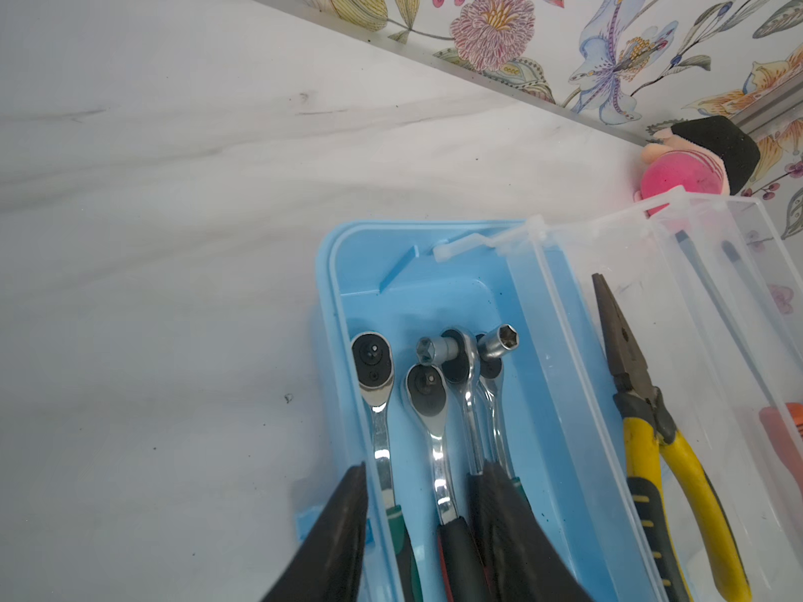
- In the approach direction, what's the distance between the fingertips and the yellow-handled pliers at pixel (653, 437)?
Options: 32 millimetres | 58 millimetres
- 58 millimetres
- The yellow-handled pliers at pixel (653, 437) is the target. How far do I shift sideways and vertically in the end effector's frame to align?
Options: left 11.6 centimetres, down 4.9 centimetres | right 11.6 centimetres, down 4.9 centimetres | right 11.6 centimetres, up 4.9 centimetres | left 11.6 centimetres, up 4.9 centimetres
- right 11.6 centimetres, down 4.9 centimetres
